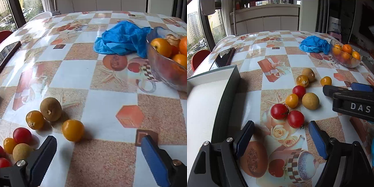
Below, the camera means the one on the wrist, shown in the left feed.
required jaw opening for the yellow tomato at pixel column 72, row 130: 0.023 m
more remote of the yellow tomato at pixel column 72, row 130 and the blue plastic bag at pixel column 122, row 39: the blue plastic bag
